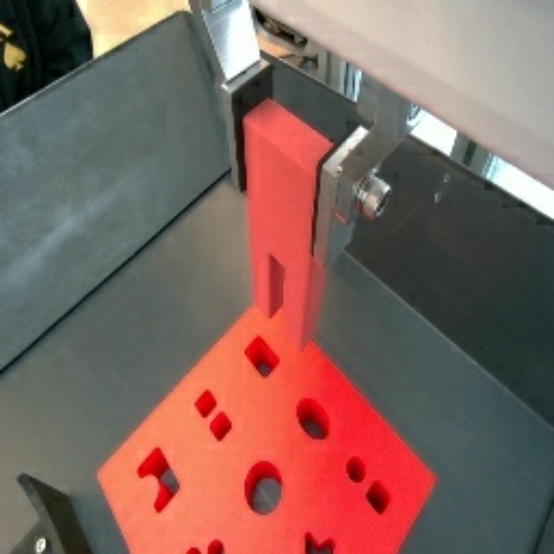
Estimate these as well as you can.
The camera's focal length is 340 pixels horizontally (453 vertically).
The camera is 38.5 centimetres above the table.
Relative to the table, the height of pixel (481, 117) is 34.3 centimetres.
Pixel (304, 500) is 5.0 centimetres above the table.
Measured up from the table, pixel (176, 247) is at 0.0 centimetres.
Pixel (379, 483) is 4.8 centimetres above the table.
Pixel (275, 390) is 4.9 centimetres above the table.
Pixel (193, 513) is 5.0 centimetres above the table.
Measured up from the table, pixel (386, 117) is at 32.1 centimetres.
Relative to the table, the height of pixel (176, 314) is 0.0 centimetres.
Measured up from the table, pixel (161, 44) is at 12.7 centimetres.
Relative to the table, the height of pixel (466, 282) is 6.7 centimetres.
